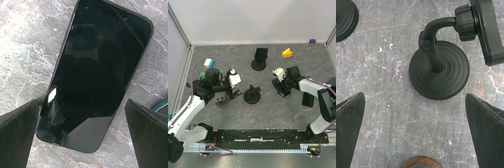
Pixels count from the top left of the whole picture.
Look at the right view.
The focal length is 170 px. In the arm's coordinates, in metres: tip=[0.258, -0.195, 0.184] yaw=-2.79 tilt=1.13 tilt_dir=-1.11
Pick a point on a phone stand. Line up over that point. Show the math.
Phone stand: at (439, 74)
Where the gripper would land: (439, 107)
Gap right in the picture ≈ 0.006 m
Gap up in the picture ≈ 0.059 m
Picture right, in the arm's axes = (cos(yaw), sin(yaw)) = (cos(-2.79), sin(-2.79)) = (-0.939, -0.344)
Picture up, in the arm's axes = (-sin(yaw), cos(yaw)) = (0.344, -0.939)
Move = gap right × picture right + gap up × picture up = 0.006 × (-0.939, -0.344) + 0.059 × (0.344, -0.939) = (0.015, -0.057) m
Target = tip + move = (0.258, -0.195) + (0.015, -0.057) = (0.273, -0.252) m
Distance to move = √(0.015² + (-0.057)²) = 0.059 m
Lined up to begin with (within 0.02 m)? 0.059 ≥ 0.02, so no
